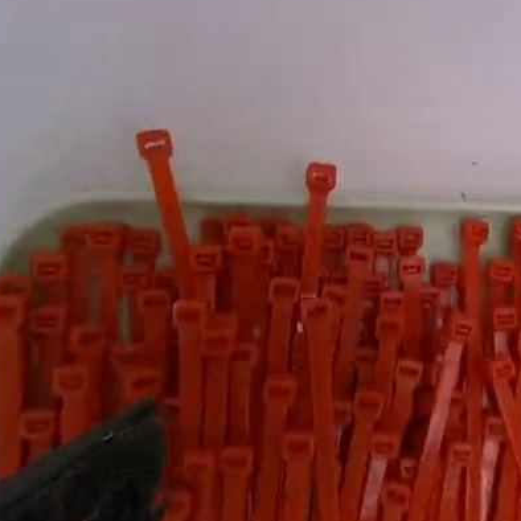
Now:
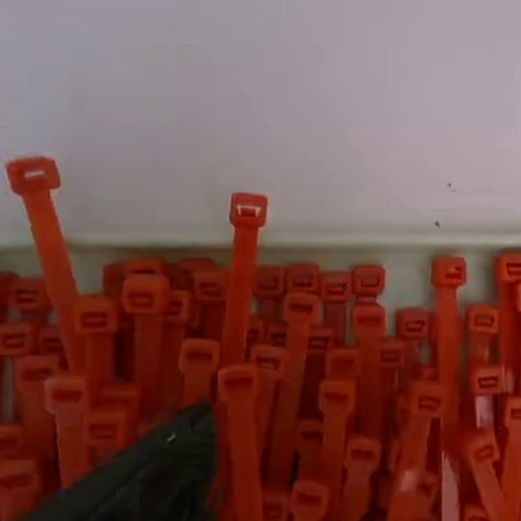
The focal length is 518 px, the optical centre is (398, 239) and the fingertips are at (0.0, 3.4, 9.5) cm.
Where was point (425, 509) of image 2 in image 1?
[455, 417]
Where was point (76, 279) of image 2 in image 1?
[187, 229]
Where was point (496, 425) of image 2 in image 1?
[511, 351]
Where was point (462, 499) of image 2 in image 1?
[483, 410]
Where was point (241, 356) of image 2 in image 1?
[315, 293]
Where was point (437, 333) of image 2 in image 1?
[464, 281]
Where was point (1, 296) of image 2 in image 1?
[123, 243]
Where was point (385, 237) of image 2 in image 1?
[424, 203]
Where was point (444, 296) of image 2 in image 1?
[471, 251]
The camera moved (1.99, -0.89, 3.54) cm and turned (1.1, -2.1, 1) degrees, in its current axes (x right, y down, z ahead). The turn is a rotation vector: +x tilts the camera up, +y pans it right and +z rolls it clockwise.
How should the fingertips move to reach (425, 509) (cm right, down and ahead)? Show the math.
Same point in image 1: (455, 417)
Lens distortion: small
Corrected for the turn = (455, 417) rotated by (-1.1, 2.1, -1) degrees = (478, 428)
Parallax in y = 428 - 509 = -81 px
Pixels from centre = 428 - 239 = 189 px
Depth = (focal length · move down - pixels from centre · move ahead) / parallax = (518 · (-0.89) - 189 · 3.54) / (-81) = (-461.02 - 669.06) / (-81) = -1130.08 / (-81) = 14.0 cm
Right of the camera = (x - centre x) · depth / focal length = (425 - 398) · 14.0 / 518 = 0.7 cm
Down from the camera = (y - centre y) · depth / focal length = (509 - 239) · 14.0 / 518 = 7.3 cm
Offset = (right, down, depth) - fingertips = (0.7, 7.3, 14.0) - (0.0, 3.4, 9.5) = (0.7, 3.9, 4.5) cm
Would the fingertips close on that exact spot? no
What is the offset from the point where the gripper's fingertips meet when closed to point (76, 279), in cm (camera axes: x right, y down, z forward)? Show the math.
Same point in image 1: (187, 229)
Lens distortion: small
Corrected for the turn = (187, 229) rotated by (-1.1, 2.1, -1) degrees = (209, 242)
Parallax in x = 209 - 76 = 133 px
Pixels from centre = 209 - 398 = -189 px
Depth = (focal length · move right - pixels from centre · move ahead) / parallax = (518 · 1.99 - (-189) · 3.54) / 133 = (1030.82 - (-669.06)) / 133 = 1699.88 / 133 = 12.8 cm
Right of the camera = (x - centre x) · depth / focal length = (76 - 398) · 12.8 / 518 = -8.0 cm
Down from the camera = (y - centre y) · depth / focal length = (279 - 239) · 12.8 / 518 = 1.0 cm
Offset = (right, down, depth) - fingertips = (-8.0, 1.0, 12.8) - (0.0, 3.4, 9.5) = (-8.0, -2.4, 3.3) cm
Would the fingertips close on that exact spot? no
